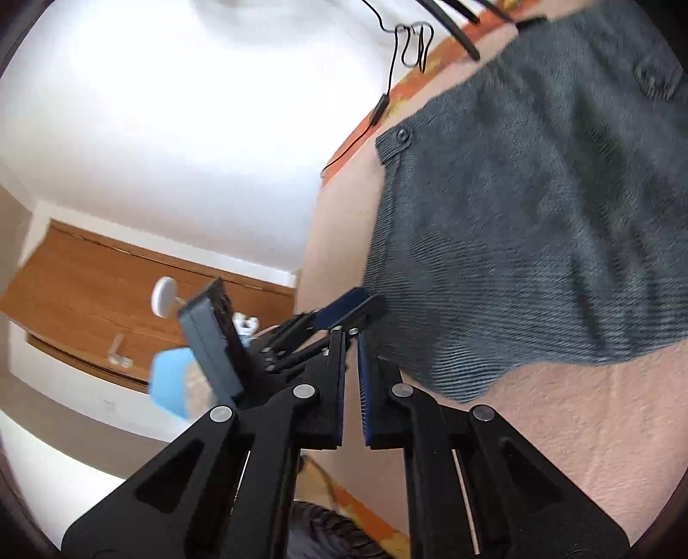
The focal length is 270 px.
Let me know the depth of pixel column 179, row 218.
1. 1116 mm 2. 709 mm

1.

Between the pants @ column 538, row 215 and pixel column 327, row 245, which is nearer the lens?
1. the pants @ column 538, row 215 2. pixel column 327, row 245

1.

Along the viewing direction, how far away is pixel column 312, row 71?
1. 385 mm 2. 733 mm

1.

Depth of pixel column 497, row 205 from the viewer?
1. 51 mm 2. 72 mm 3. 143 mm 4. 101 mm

3.

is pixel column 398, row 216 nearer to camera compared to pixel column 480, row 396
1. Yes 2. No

2.

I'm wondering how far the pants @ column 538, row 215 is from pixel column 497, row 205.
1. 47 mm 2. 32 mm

2.

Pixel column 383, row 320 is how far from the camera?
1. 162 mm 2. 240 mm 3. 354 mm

2.

